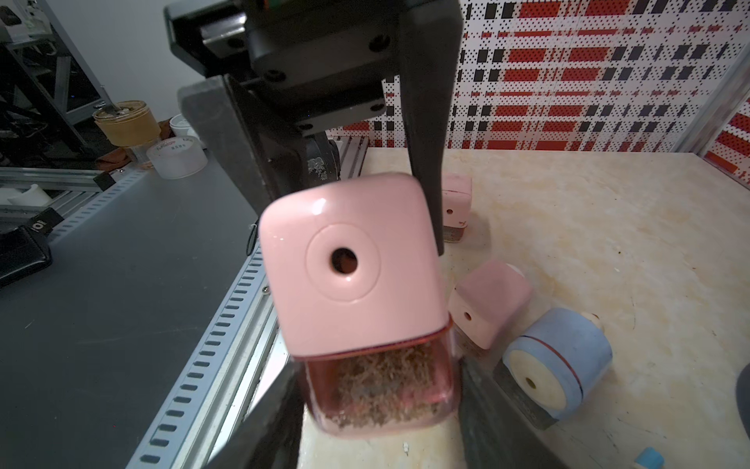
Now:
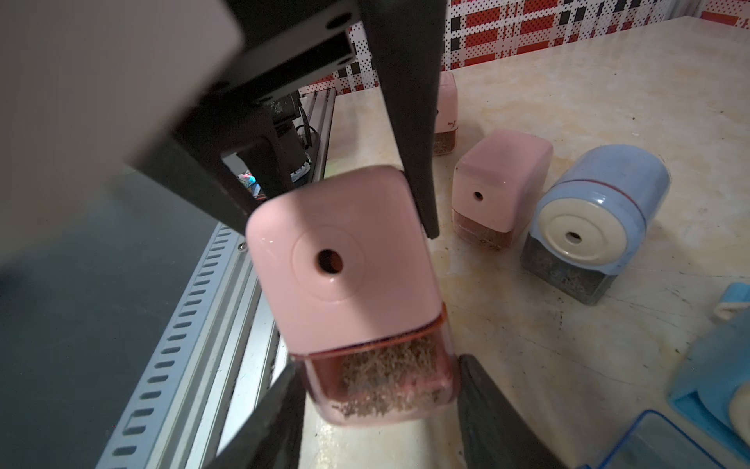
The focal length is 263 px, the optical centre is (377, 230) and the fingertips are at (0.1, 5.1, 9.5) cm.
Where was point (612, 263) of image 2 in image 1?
[557, 411]
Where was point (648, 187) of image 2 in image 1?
[591, 363]
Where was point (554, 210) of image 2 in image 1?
[518, 356]
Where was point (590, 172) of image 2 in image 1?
[549, 336]
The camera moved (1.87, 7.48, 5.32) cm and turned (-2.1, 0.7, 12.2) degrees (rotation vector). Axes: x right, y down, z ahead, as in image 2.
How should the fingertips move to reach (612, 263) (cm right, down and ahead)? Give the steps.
In image 1: (557, 411)
Lens distortion: small, but non-square pixels can throw off triangulation
Estimated depth ≈ 16.1 cm
Right of the camera = (x − centre x) × depth / focal length = (612 − 377) × 16.1 / 263 = 14.4 cm
Down from the camera = (y − centre y) × depth / focal length = (263 − 230) × 16.1 / 263 = 2.0 cm
From the fingertips = (right, down, depth) − fingertips = (14.4, 2.0, 16.1) − (0.1, 5.1, 9.5) = (14.3, -3.1, 6.6) cm
If I closed now, would that point be between the fingertips? no
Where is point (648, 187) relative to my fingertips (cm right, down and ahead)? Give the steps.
In image 1: (591, 363)
Lens distortion: small, but non-square pixels can throw off triangulation
Estimated depth ≈ 15.6 cm
Right of the camera ≈ 16.1 cm
Down from the camera ≈ -2.4 cm
From the fingertips = (right, down, depth) − fingertips = (16.1, -2.4, 15.6) − (0.1, 5.1, 9.5) = (16.0, -7.5, 6.1) cm
If I closed now, would that point be between the fingertips? no
